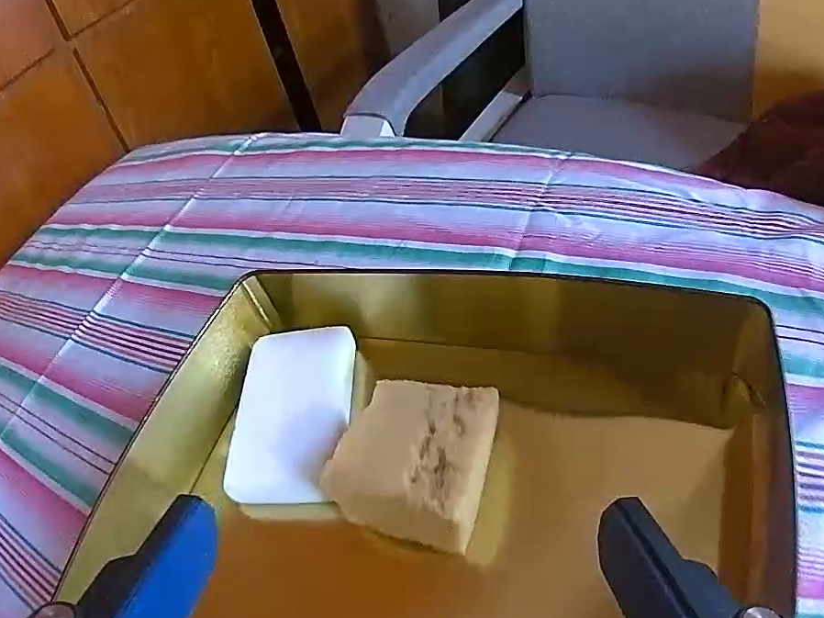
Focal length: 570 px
**the spot where the tan sponge at (x=406, y=472) is: what camera-relative move (left/right, up/down, forward/back) gets the striped cloth at (x=70, y=331) there? Answer in millimeters.**
right by 287 millimeters, down by 64 millimeters, back by 197 millimeters

**Is the gripper opening of 40 millimeters wide enough to fit around the tan sponge? True or false?**
false

